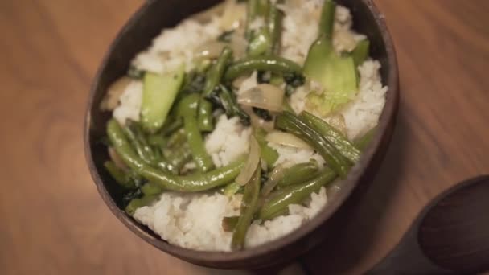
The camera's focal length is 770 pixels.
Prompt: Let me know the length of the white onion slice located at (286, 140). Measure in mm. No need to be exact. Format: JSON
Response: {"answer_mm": 20}

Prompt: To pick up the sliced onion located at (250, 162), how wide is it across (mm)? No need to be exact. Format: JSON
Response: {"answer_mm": 5}

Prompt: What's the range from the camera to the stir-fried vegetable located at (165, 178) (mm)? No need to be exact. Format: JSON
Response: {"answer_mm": 343}

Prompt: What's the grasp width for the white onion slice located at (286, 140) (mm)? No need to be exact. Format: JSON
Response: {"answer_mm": 5}

